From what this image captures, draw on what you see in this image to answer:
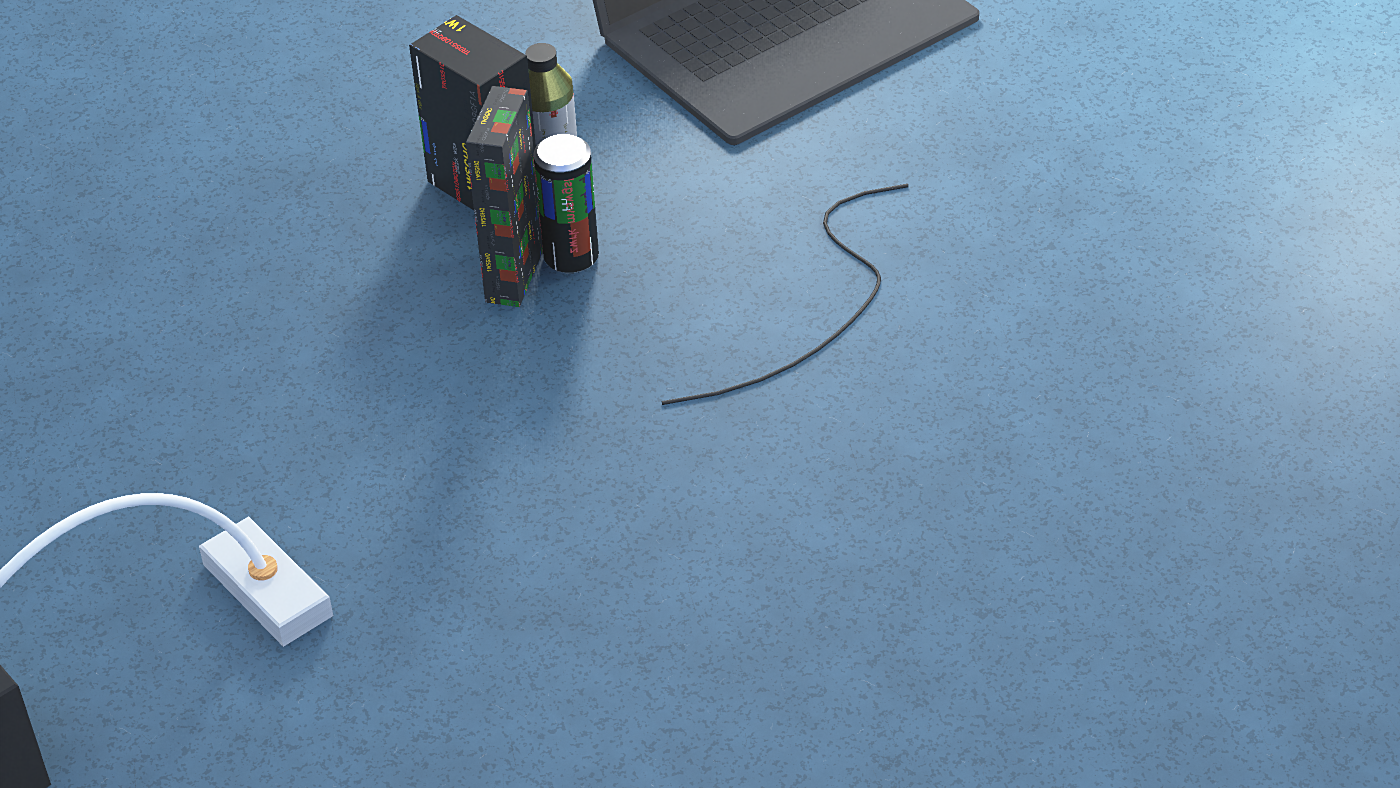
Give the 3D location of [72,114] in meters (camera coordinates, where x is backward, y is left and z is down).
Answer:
(-2.808, 0.642, -0.286)

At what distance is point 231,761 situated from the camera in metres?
2.21

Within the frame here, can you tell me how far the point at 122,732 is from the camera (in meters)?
2.23

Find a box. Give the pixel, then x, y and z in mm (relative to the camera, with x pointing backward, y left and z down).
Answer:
[505,195], at (-2482, 176, -180)

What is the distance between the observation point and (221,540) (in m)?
2.34

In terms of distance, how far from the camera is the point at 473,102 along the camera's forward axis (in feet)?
8.43

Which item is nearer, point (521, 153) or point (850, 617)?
point (850, 617)

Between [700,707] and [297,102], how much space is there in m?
0.90

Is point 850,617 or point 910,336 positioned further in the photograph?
point 910,336

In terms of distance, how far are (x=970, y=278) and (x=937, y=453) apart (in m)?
0.23

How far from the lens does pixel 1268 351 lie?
2504mm

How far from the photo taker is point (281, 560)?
232.5 cm

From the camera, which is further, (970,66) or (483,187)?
(970,66)

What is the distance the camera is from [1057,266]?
8.514 ft

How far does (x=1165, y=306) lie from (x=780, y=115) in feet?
1.48

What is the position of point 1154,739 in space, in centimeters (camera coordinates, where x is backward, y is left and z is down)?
(-219.5, -36.3, 27.6)

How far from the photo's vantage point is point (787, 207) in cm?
266.8

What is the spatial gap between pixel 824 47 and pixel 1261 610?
83.3cm
